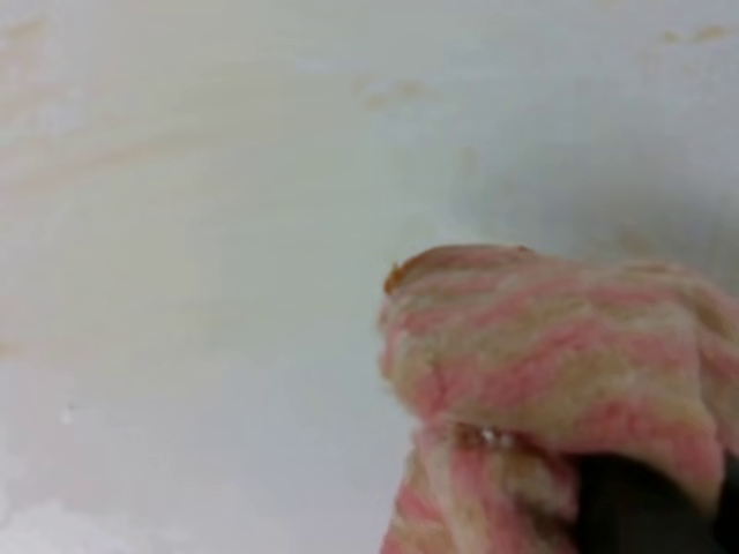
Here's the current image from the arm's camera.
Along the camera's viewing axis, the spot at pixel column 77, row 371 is 24.2cm out.
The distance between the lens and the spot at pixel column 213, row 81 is 24.9cm.
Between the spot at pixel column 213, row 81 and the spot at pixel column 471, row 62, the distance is 9.0cm.
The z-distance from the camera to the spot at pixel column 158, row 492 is 22.6cm.
